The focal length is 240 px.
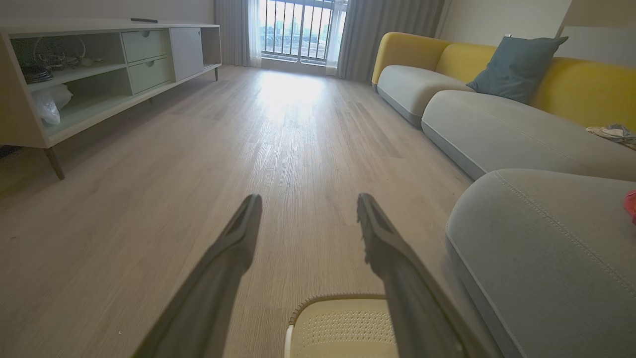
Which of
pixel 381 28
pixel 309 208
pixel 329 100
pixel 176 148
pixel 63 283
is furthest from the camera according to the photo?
pixel 381 28

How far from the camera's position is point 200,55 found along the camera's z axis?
5.823 feet

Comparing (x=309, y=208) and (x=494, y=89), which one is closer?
(x=309, y=208)

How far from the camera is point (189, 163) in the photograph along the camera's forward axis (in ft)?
3.469

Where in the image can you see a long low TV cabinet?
[99, 74]

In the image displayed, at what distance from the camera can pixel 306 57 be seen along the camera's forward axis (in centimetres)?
333.9

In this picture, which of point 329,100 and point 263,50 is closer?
point 329,100

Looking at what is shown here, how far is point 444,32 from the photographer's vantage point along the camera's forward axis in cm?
294.7

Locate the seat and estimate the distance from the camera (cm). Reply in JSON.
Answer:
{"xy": [547, 248], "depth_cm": 42.2}

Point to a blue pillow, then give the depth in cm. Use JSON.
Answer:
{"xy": [516, 67], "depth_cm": 145.2}

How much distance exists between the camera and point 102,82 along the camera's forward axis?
1.109 meters

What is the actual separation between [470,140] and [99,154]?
1.716 metres

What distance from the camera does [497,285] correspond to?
19.95 inches

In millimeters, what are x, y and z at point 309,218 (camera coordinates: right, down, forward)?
(-23, 161, 851)

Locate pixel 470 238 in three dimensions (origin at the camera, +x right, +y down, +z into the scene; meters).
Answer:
(0.387, 0.166, 0.604)

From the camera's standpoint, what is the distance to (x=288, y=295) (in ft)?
1.981

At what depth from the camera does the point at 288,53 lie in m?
3.308

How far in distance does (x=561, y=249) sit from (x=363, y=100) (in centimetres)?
216.2

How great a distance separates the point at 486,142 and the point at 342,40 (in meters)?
2.598

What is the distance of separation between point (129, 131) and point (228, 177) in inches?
27.07
